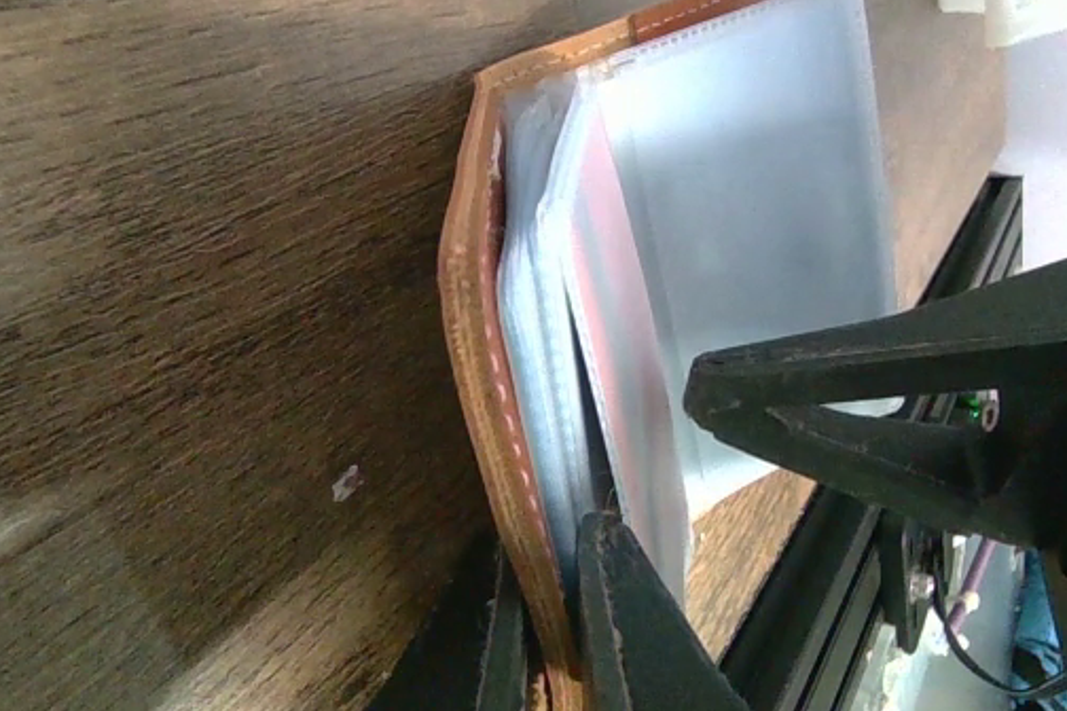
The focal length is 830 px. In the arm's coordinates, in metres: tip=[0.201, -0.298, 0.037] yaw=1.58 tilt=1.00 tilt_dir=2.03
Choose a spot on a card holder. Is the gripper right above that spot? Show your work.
Card holder: pixel (475, 288)
Going straight down, the gripper lands at: (370, 523)
Gap right in the image ≈ -0.015 m (measured parallel to the ground, though from here the point appears right of the landing spot)
Gap up in the image ≈ 0.034 m
Image right, in the arm's axes = (cos(yaw), sin(yaw)) = (cos(1.58), sin(1.58)) = (-0.009, 1.000)
Image up, in the arm's axes = (-sin(yaw), cos(yaw)) = (-1.000, -0.009)
Move = gap right × image right + gap up × image up = -0.015 × (-0.009, 1.000) + 0.034 × (-1.000, -0.009) = (-0.034, -0.015) m
Goal = tip + move = (0.201, -0.298) + (-0.034, -0.015) = (0.167, -0.313) m
Distance to move = √((-0.034)² + (-0.015)²) = 0.037 m
Lined up (within 0.02 m)? 0.037 ≥ 0.02, so no
